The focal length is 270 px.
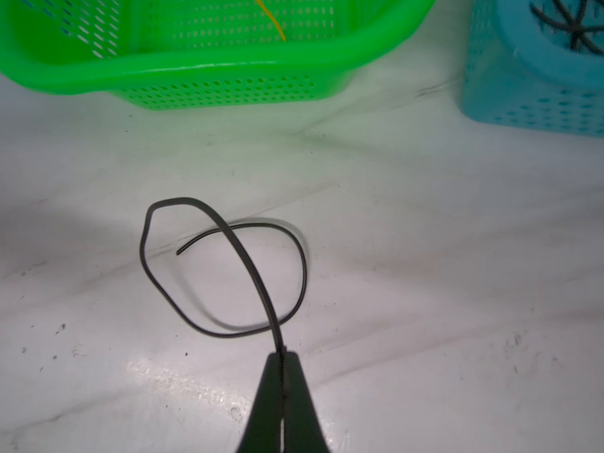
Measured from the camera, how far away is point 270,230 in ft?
0.71

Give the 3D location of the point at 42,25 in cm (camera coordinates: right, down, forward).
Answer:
(-16.9, -12.1, 16.0)

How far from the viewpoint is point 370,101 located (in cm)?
22.3

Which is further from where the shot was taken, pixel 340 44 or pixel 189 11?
pixel 189 11

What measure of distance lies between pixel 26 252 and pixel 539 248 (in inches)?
16.23

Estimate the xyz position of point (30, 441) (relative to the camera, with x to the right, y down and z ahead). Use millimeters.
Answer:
(-220, 162, 208)

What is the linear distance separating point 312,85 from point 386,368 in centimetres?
19.4

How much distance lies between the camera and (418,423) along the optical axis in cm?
20.1

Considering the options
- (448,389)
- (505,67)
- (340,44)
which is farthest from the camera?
(448,389)

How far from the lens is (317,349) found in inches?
8.17

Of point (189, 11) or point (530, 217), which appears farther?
point (189, 11)

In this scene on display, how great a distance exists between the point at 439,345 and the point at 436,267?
0.05m

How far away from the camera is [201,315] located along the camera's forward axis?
212mm

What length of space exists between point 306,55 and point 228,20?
0.15 meters

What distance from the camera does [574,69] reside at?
0.384 feet

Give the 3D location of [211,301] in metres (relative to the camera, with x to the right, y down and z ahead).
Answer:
(-0.073, 0.055, 0.213)

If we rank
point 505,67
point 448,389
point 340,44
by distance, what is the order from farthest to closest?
point 448,389, point 505,67, point 340,44

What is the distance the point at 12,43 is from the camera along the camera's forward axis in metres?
0.14

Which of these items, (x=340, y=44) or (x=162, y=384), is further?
(x=162, y=384)

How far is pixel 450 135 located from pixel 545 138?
0.220 feet

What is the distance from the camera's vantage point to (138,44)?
23.0cm

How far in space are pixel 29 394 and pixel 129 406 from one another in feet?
0.29

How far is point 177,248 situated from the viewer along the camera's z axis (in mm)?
217
